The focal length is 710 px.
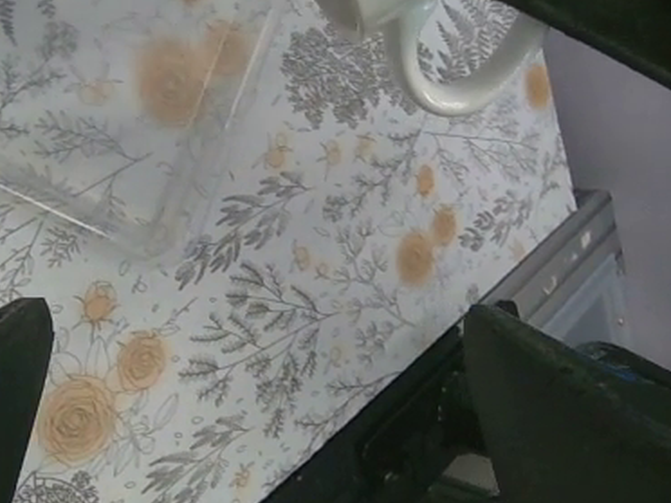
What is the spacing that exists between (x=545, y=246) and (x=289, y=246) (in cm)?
30.0

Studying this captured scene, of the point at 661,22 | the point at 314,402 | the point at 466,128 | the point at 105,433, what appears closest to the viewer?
the point at 661,22

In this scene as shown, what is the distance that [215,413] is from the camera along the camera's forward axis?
0.38 metres

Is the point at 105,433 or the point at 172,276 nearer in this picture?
the point at 105,433

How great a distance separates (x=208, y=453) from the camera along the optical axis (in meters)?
0.38

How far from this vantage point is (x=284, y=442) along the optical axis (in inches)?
16.50

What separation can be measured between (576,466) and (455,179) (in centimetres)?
44.5

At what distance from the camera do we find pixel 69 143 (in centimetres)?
31.6

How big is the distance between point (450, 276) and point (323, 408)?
152mm

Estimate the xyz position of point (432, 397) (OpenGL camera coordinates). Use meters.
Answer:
(0.066, -0.102, -0.507)

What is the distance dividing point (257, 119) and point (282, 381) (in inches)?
5.99

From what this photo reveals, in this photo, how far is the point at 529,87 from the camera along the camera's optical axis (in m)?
0.61

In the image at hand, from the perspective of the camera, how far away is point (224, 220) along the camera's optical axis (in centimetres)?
38.2

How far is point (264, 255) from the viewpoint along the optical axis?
1.325 ft

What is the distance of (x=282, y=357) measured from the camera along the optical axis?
0.42 metres

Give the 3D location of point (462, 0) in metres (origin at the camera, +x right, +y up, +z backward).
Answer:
(0.094, 0.188, -0.537)

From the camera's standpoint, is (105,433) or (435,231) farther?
(435,231)

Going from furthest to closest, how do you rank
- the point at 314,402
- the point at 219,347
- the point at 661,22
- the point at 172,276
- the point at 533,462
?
the point at 314,402, the point at 219,347, the point at 172,276, the point at 661,22, the point at 533,462

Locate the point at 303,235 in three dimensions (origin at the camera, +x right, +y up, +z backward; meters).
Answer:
(-0.020, 0.010, -0.425)

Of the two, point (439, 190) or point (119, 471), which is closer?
point (119, 471)

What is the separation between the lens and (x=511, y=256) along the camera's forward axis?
59.2 cm

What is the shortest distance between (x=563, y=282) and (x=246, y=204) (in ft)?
1.21

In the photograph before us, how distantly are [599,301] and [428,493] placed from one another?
30.1 centimetres
